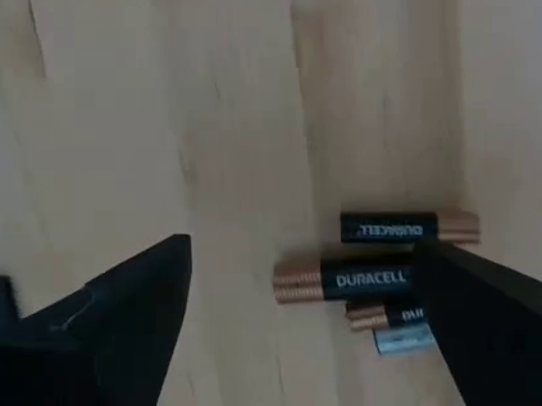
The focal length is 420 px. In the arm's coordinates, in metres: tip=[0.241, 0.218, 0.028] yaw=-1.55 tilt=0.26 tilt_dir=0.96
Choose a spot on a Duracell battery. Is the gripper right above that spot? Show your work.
Duracell battery: pixel (451, 226)
Where the gripper would land: (315, 211)
Error right in the picture ≈ 0.044 m
Error up in the picture ≈ -0.001 m
Picture right, in the arm's axes = (cos(yaw), sin(yaw)) = (cos(-1.55), sin(-1.55)) = (0.021, -1.000)
Picture up, in the arm's axes = (-sin(yaw), cos(yaw)) = (1.000, 0.021)
Move = error right × picture right + error up × picture up = 0.044 × (0.021, -1.000) + (-0.001) × (1.000, 0.021) = (0.000, -0.044) m
New position = tip + move = (0.241, 0.218) + (0.000, -0.044) = (0.241, 0.174) m
Length of the move = √(0.000² + (-0.044)²) = 0.044 m
Lined up (within 0.02 m)? 0.044 ≥ 0.02, so no
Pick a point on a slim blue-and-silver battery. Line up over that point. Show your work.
Slim blue-and-silver battery: pixel (410, 337)
Where the gripper would land: (315, 211)
Error right in the picture ≈ 0.034 m
Error up in the picture ≈ -0.041 m
Picture right, in the arm's axes = (cos(yaw), sin(yaw)) = (cos(-1.55), sin(-1.55)) = (0.021, -1.000)
Picture up, in the arm's axes = (-sin(yaw), cos(yaw)) = (1.000, 0.021)
Move = error right × picture right + error up × picture up = 0.034 × (0.021, -1.000) + (-0.041) × (1.000, 0.021) = (-0.040, -0.035) m
New position = tip + move = (0.241, 0.218) + (-0.040, -0.035) = (0.201, 0.183) m
Length of the move = √((-0.040)² + (-0.035)²) = 0.053 m
Already lined up (within 0.02 m)? 0.053 ≥ 0.02, so no
